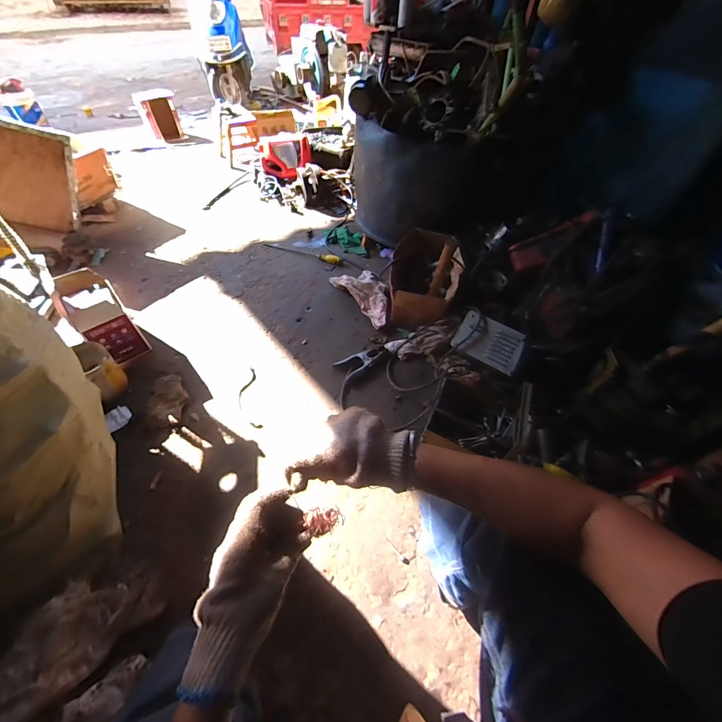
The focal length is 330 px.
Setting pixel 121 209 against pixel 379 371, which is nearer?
pixel 379 371

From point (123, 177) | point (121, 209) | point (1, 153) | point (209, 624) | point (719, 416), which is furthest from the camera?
point (123, 177)

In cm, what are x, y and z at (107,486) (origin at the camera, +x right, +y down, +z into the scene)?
(-56.1, 27.8, 73.1)

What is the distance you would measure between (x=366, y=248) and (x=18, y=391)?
119.6 centimetres

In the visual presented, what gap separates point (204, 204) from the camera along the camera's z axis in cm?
173.1

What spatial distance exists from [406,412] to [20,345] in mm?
870

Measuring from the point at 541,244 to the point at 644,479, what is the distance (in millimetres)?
687

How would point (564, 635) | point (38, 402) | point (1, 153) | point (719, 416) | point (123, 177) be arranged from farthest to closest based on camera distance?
1. point (123, 177)
2. point (1, 153)
3. point (719, 416)
4. point (38, 402)
5. point (564, 635)

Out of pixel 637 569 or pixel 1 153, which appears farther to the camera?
pixel 1 153

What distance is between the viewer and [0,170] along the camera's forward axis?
1.244 metres

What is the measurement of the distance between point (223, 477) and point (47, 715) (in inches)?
17.69

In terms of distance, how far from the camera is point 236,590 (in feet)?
0.930

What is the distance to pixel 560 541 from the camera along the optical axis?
1.015 ft

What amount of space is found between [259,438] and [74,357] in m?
0.459

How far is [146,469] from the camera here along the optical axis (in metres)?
0.875

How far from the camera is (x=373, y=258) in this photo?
1.429m

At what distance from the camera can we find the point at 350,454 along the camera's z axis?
13.80 inches

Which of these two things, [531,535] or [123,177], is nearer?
[531,535]

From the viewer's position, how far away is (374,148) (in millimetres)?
1239

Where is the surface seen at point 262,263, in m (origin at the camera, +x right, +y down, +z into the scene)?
(-0.424, -0.419, 1.421)

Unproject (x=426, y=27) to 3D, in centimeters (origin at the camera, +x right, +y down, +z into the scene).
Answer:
(27.3, -139.5, 137.7)

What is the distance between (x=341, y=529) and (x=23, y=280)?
1337mm

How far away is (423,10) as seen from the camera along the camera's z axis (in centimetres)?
136.0
